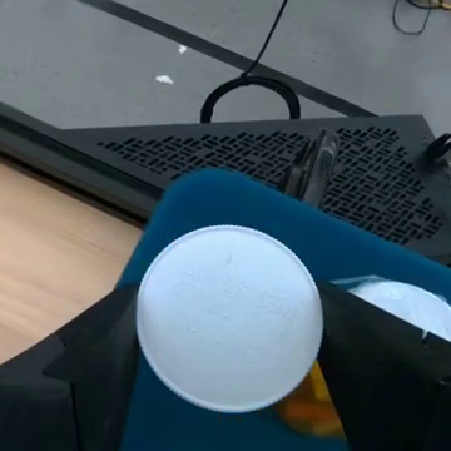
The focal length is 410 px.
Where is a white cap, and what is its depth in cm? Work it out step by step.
Pixel: (229, 317)
Opposite edges: (229, 226), (229, 411)
Apparent span = 411 - 226 = 185 px
Physical span: about 4.4 cm
Depth = focal length * physical span / apparent span = 410 * 4.4 / 185 = 9.8 cm
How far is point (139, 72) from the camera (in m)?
1.39
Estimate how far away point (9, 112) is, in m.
0.18
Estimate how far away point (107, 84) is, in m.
1.34
